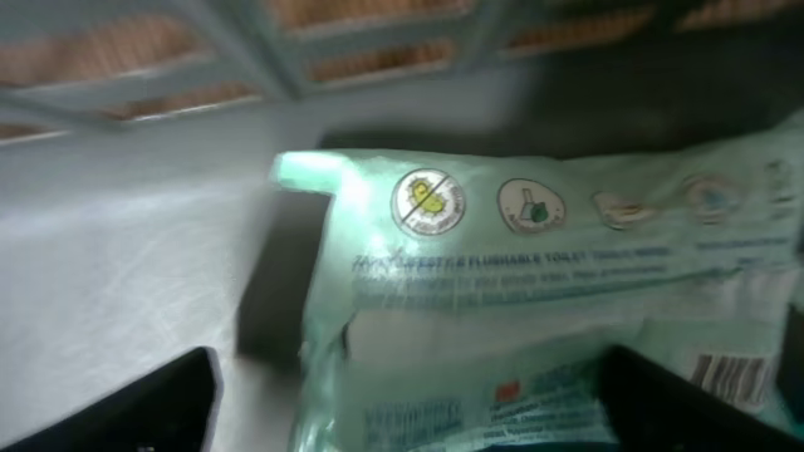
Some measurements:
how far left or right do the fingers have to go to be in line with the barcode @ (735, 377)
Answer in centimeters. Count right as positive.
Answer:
7.6
